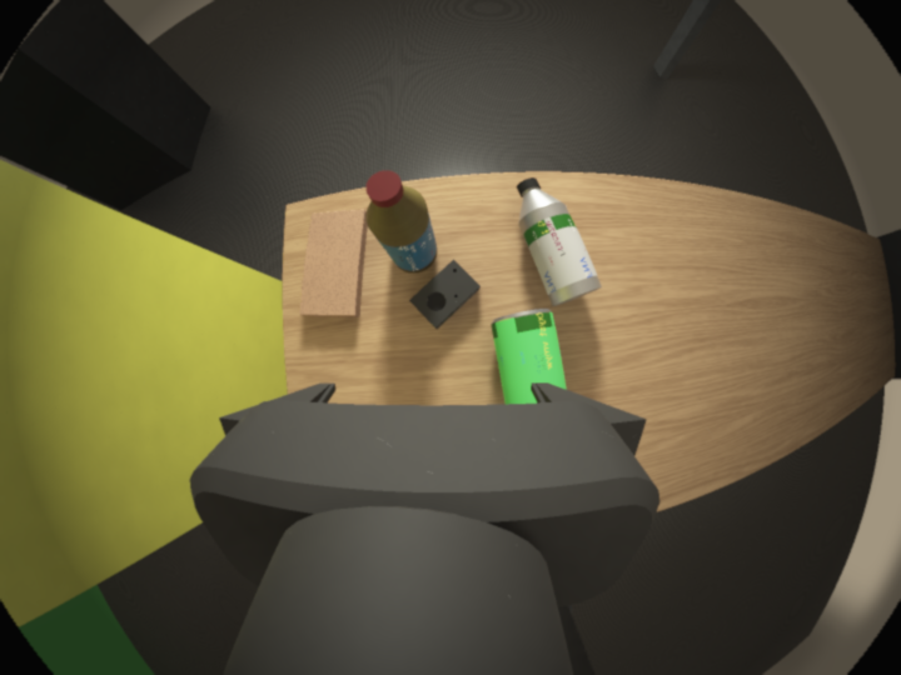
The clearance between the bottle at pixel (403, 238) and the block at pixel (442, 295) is 19 mm.
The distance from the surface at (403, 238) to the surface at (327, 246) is 168 mm.
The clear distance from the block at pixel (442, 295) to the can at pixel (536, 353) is 42 mm.
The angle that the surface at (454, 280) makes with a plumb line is 90 deg.
